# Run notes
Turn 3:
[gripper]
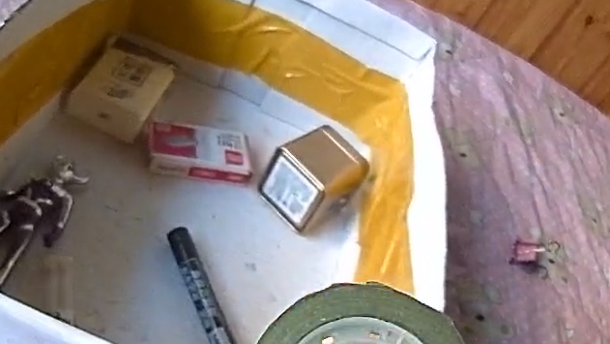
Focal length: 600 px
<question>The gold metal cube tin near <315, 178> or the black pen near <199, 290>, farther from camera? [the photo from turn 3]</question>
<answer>Of the gold metal cube tin near <315, 178> and the black pen near <199, 290>, the one farther from the camera is the gold metal cube tin.</answer>
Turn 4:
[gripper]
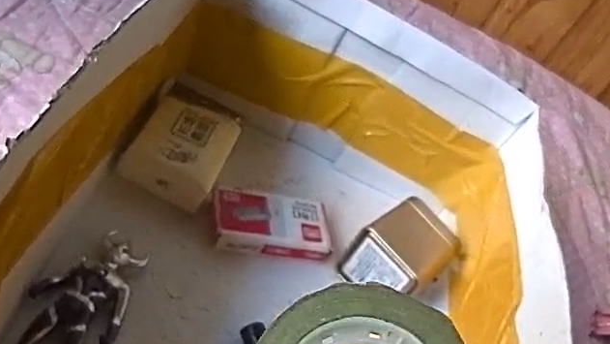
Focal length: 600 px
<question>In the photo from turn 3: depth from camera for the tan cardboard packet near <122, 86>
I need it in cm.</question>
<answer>The scene depth at the tan cardboard packet near <122, 86> is 36.7 cm.</answer>
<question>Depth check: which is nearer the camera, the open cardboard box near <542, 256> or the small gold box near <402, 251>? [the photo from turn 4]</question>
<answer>Of the open cardboard box near <542, 256> and the small gold box near <402, 251>, nearest the camera position is the open cardboard box.</answer>
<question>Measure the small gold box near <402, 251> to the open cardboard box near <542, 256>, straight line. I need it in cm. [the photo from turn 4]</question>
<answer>distance from the small gold box near <402, 251> to the open cardboard box near <542, 256> is roughly 8.2 cm</answer>
